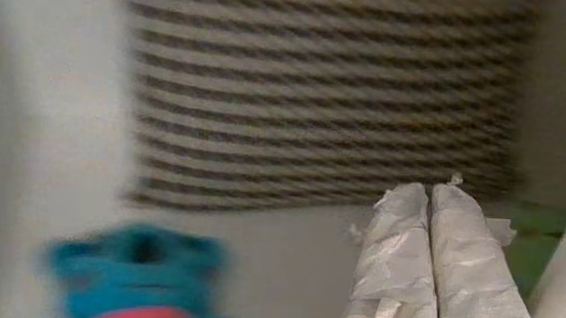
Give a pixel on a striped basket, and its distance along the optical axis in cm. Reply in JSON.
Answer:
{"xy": [331, 93], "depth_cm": 58.3}

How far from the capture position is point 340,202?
62.5cm

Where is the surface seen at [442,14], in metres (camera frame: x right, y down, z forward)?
(0.156, -0.139, 0.571)

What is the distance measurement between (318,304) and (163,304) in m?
0.142

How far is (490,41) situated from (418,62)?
80 mm

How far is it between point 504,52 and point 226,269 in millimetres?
358

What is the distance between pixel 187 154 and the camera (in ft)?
1.985

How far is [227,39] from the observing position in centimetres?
56.2

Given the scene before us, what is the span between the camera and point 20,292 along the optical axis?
514mm

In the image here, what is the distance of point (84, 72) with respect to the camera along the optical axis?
670 mm

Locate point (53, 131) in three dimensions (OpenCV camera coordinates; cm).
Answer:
(-24.4, -2.6, 68.0)

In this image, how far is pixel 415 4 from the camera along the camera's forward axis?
56.5 cm

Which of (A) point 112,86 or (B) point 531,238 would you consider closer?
(B) point 531,238

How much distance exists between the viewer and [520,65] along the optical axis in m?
0.607

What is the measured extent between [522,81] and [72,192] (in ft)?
1.605

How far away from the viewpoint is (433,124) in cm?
61.0
